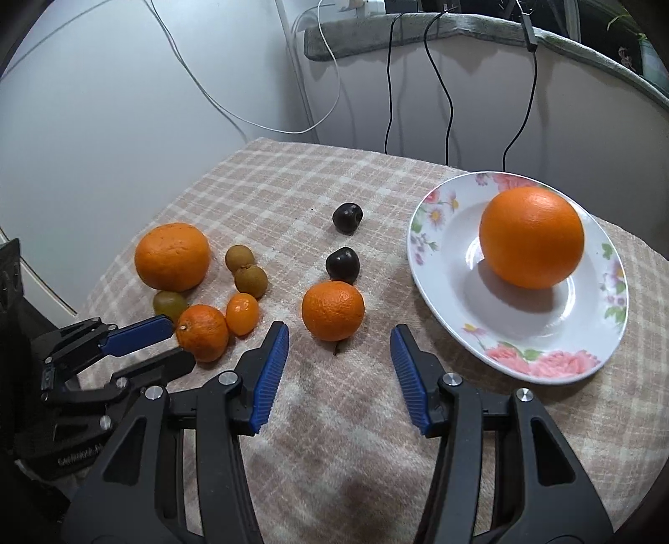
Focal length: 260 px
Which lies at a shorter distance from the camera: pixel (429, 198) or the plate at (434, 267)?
the plate at (434, 267)
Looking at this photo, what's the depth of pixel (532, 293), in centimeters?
13.9 cm
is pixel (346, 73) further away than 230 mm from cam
yes
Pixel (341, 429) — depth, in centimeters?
11.9 cm
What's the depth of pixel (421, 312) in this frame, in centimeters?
15.9 cm
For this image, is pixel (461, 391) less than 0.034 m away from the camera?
no
